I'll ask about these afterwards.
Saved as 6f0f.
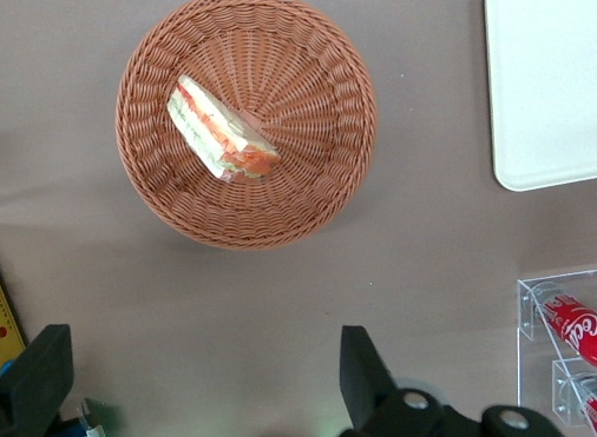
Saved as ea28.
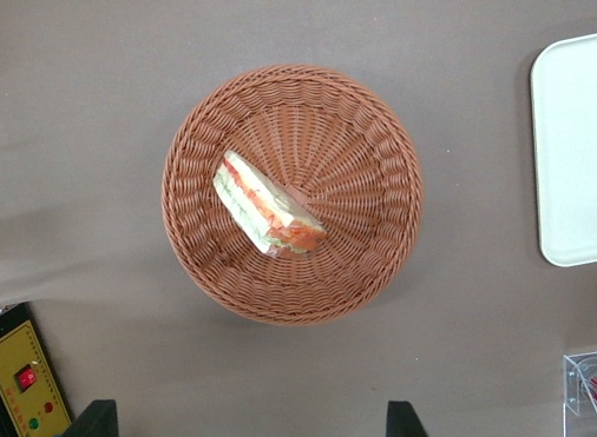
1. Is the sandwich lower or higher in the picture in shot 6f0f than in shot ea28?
higher
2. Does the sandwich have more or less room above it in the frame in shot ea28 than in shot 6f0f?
more
